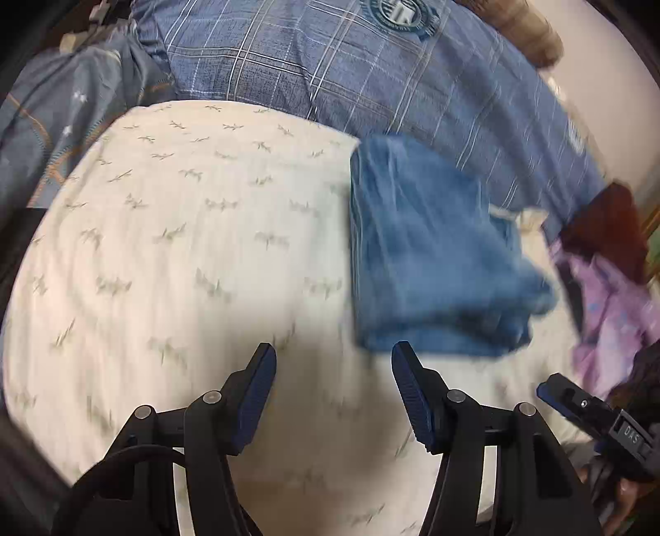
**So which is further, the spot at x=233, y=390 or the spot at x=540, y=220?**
The spot at x=540, y=220

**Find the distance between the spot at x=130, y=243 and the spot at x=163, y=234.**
26 mm

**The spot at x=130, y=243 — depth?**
137 mm

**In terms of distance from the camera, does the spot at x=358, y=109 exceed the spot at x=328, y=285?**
Yes

